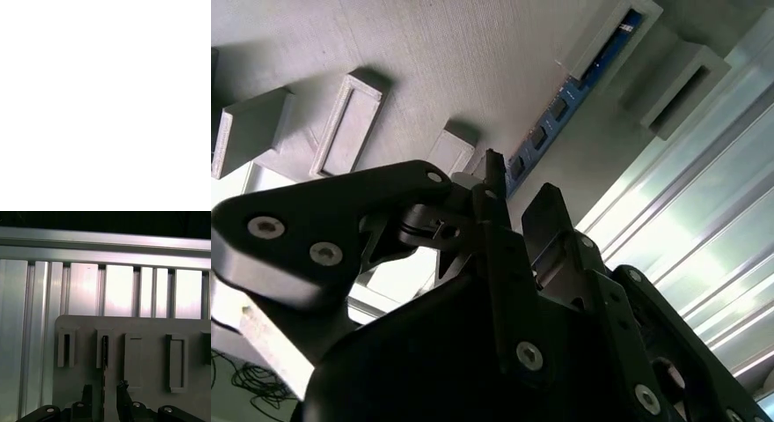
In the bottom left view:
[request] Estimate how far from the lens the memory stick at (105, 351) is. Report lengths in cm. Digits only.
[reply] 16.5
[request] What distance separates the spot at pixel (124, 319) from the camera in cm? Digits only.
[reply] 18.8
[request] Let me check the distance from the memory stick at (105, 351) to the grey tray at (150, 327). Report lengths in cm. Digits only.
[reply] 5.9
[request] Work out how far the grey tray at (150, 327) is from the camera's viewpoint. Report lengths in cm. Digits only.
[reply] 19.0
[request] Work out how far the spot at pixel (151, 295) is from the spot at pixel (99, 390). Report lengths in cm. Digits only.
[reply] 11.8
[request] How far from the camera would you say the spot at pixel (34, 342) is in cm? Digits only.
[reply] 18.4
[request] Tell me the distance between the spot at pixel (25, 292) and the spot at pixel (124, 319). Report lengths in cm. Digits only.
[reply] 11.3
